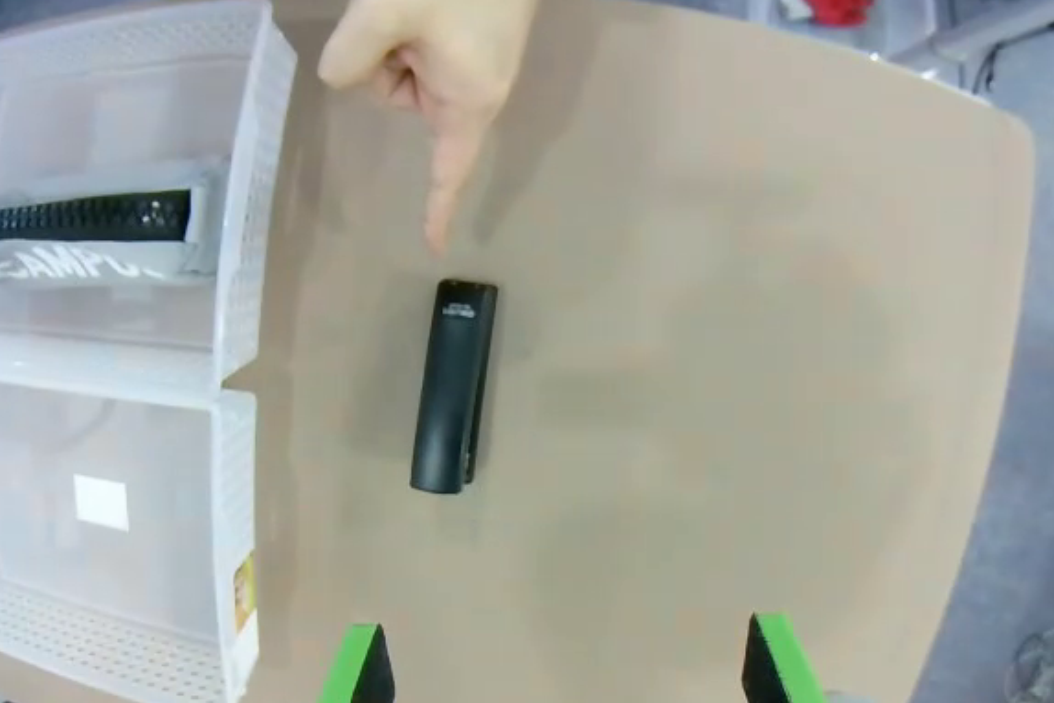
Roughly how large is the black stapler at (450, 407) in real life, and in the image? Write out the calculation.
True span ~ 11.0 cm
Edge pixels: (440, 491), (467, 284)
Span in the image = sqrt((467 - 440)**2 + (491 - 284)**2) = 209 px
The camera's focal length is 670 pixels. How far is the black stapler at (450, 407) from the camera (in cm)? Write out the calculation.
Distance from the camera = focal length * true span / span in the image = 670 * 11.0 / 209 = 35.3 cm
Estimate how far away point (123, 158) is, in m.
0.342
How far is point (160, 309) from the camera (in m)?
0.369
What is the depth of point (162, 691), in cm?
36.8
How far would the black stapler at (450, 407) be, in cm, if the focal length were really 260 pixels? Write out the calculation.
Distance from the camera = focal length * true span / span in the image = 260 * 11.0 / 209 = 13.7 cm
